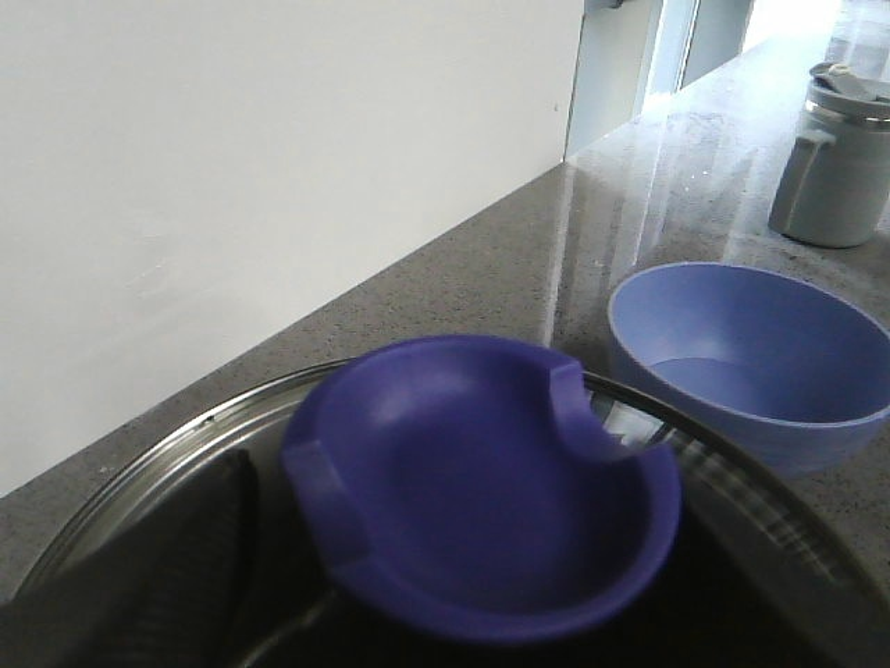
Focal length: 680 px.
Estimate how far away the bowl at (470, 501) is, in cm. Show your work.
Physical size ≈ 5.9 cm
Edges: (282, 456), (675, 521)
Size in pixels = sqrt((675 - 282)^2 + (521 - 456)^2) = 398 px
Distance = focal length * physical size / size in pixels = 680 * 5.9 / 398 = 10.1 cm
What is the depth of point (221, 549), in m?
0.102
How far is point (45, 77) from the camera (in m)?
0.287
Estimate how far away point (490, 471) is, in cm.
11.2
